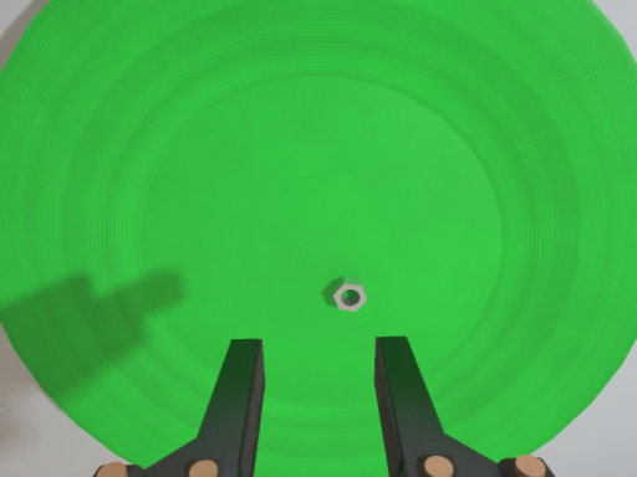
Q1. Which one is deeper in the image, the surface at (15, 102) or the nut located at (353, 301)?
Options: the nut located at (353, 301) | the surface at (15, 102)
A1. the nut located at (353, 301)

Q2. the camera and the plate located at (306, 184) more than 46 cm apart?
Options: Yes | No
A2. No

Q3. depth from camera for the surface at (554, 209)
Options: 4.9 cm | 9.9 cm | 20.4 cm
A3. 20.4 cm

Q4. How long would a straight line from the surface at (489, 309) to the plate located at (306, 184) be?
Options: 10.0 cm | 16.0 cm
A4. 10.0 cm

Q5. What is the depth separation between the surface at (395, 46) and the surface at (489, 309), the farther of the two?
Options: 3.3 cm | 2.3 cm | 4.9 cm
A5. 4.9 cm

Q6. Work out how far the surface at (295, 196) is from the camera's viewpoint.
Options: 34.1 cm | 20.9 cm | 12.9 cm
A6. 20.9 cm

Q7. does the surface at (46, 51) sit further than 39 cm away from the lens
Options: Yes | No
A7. No

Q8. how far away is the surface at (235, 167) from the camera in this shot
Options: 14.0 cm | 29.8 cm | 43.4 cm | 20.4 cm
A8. 20.4 cm

